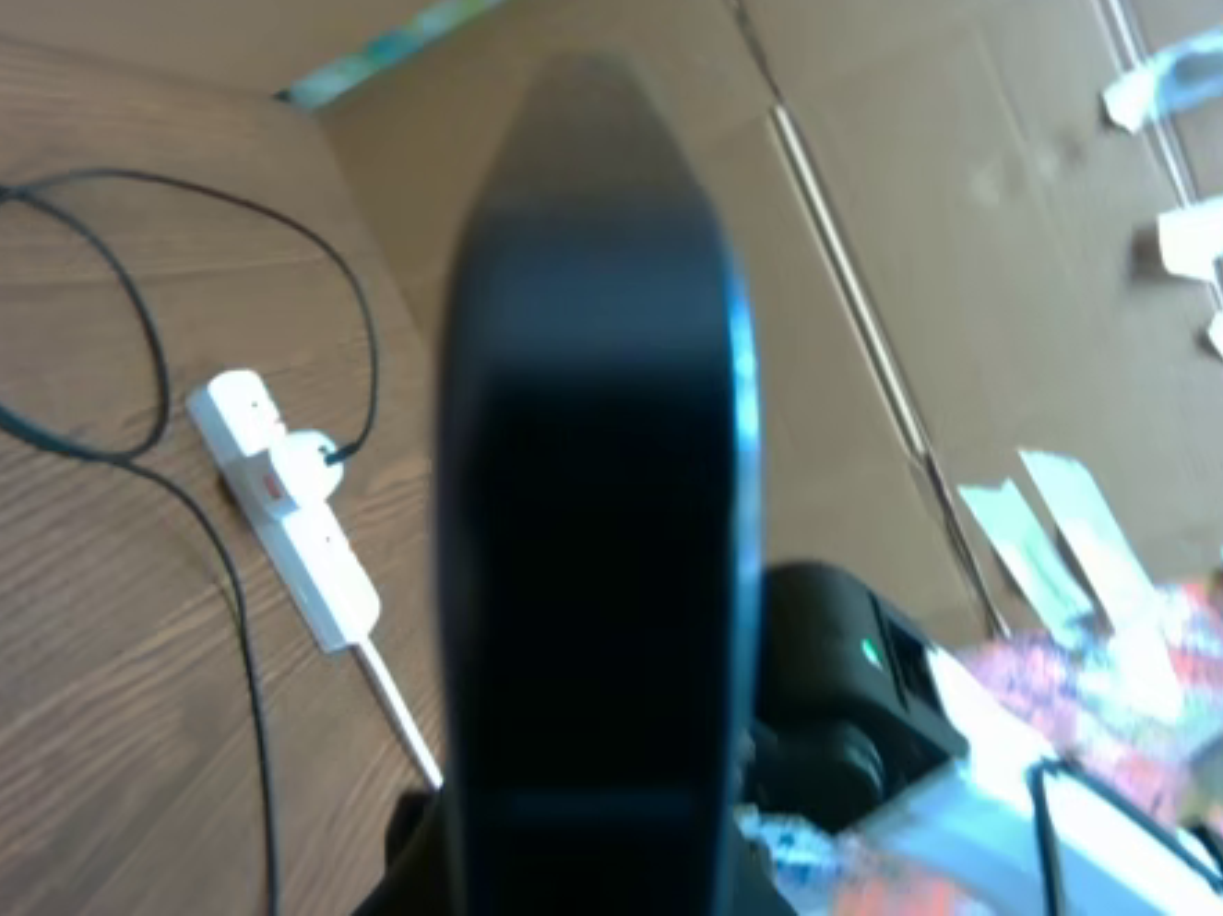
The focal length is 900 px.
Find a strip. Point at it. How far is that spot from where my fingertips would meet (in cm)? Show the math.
Where the fingertips would meet: pixel (593, 738), depth ≈ 9.5 cm
Strip: pixel (1022, 541), depth ≈ 92.4 cm
Ahead = object depth − fingertip depth = 92.4 − 9.5 = 82.9 cm
Right of the fingertips ≈ 43.4 cm
Down from the fingertips ≈ 9.1 cm
Total distance = √(ahead² + right² + down²) = √(82.9² + 43.4² + 9.1²) = 94.0 cm
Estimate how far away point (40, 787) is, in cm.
41.0
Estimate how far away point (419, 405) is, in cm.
91.5
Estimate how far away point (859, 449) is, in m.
0.936
